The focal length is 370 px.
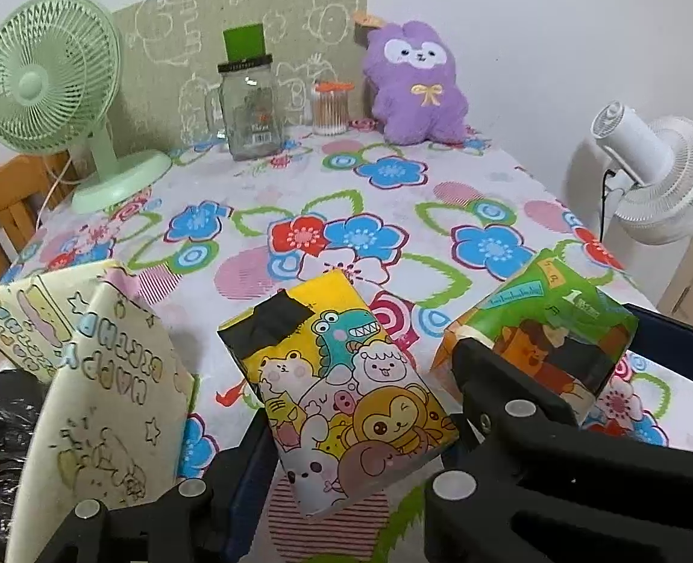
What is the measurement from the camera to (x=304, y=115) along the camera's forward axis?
22.78 inches

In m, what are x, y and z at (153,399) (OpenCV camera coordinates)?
(-0.091, 0.053, 0.151)

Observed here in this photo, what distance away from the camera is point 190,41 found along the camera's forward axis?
18.35 inches

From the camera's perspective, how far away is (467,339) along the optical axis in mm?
112

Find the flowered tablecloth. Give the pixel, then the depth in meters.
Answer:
(355,239), 0.311 meters

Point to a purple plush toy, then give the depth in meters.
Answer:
(418, 82), 0.448 meters

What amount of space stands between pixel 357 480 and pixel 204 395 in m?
0.15

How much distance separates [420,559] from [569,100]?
0.80 meters

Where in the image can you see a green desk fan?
(53, 82)

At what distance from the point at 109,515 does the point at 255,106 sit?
0.47 meters

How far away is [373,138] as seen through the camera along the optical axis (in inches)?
19.84

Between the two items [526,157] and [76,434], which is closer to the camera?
[76,434]

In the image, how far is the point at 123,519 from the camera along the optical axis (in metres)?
0.06

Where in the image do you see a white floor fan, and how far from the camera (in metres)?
(656, 178), 0.486 metres

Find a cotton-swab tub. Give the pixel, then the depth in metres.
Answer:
[332, 109], 0.505 metres

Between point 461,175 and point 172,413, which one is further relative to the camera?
point 461,175

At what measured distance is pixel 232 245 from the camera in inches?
12.54

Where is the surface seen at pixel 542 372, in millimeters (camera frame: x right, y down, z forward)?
(63, 28, 104)

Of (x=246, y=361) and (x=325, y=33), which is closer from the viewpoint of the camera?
(x=246, y=361)

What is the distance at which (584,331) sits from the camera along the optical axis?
4.37 inches

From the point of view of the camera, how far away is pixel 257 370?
0.356 feet

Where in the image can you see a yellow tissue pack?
(343, 383)

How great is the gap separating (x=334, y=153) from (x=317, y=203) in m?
0.14
